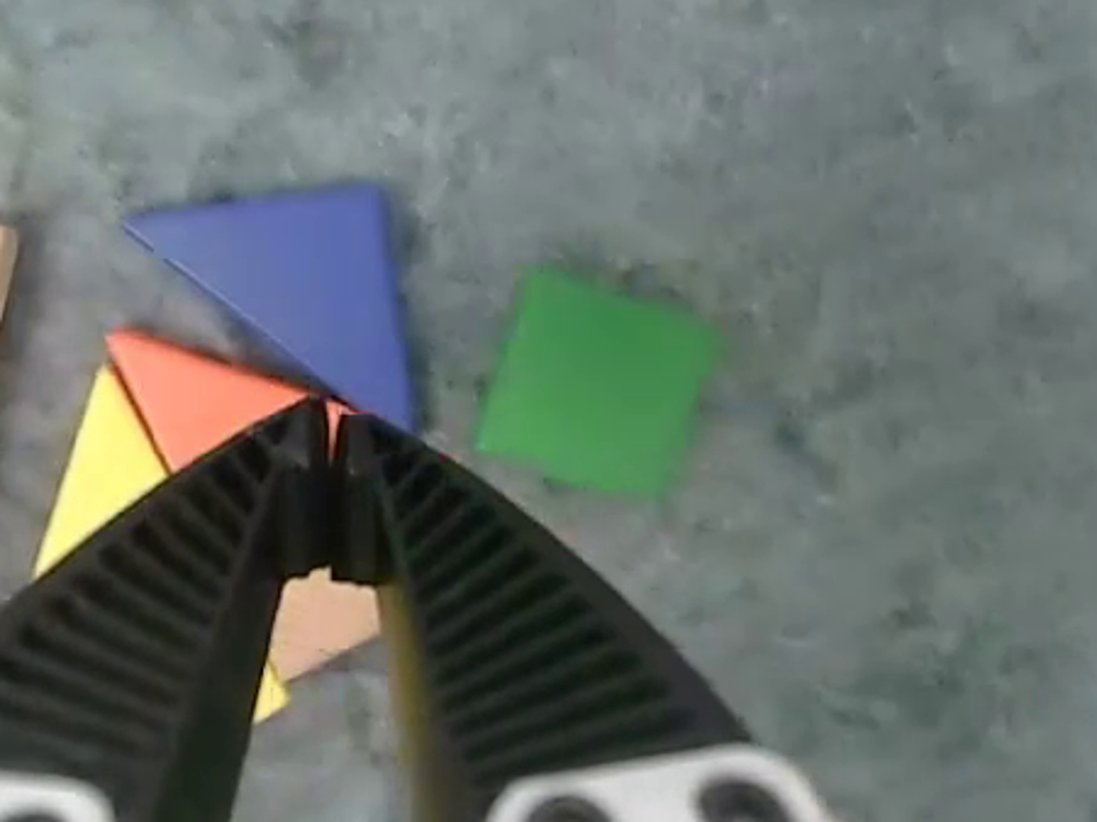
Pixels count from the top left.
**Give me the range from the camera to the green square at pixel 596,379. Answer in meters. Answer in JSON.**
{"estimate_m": 0.195}

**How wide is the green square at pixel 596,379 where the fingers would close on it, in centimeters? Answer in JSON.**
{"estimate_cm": 3.7}

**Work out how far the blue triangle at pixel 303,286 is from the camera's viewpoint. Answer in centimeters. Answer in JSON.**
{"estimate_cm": 19.1}

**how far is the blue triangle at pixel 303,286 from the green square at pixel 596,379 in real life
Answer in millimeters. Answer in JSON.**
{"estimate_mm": 54}

